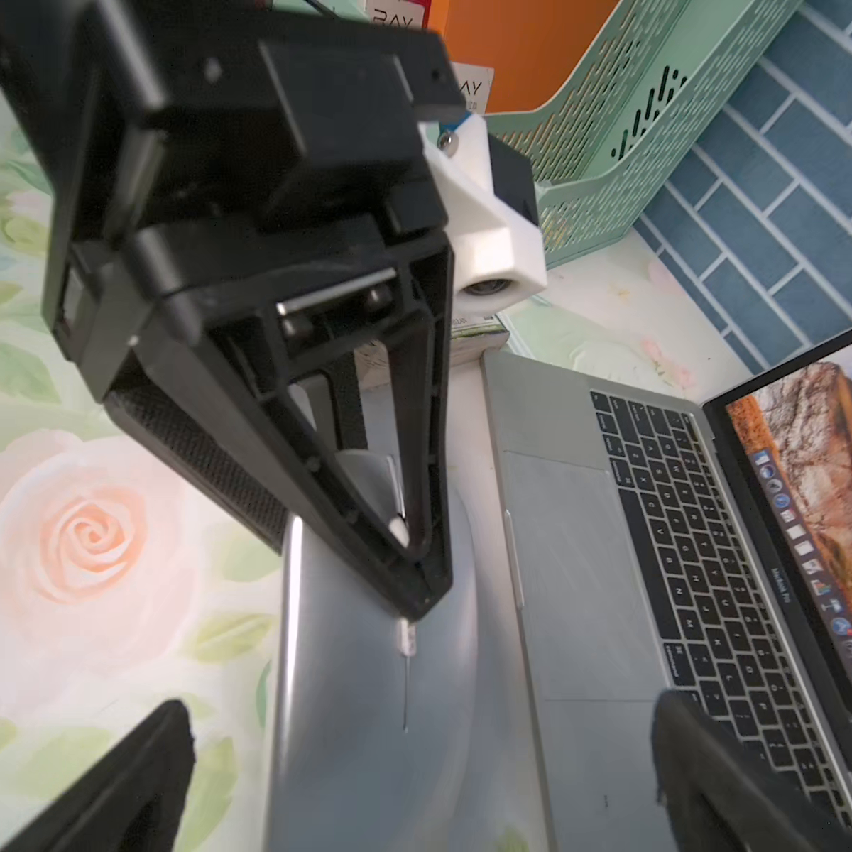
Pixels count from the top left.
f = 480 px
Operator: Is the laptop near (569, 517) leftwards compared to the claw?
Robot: no
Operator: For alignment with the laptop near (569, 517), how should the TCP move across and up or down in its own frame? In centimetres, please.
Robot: 10.2 right, 9.2 down
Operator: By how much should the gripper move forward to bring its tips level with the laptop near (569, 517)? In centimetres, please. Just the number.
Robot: 19.4
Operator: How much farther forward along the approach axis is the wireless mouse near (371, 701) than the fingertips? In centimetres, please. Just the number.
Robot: 1.2
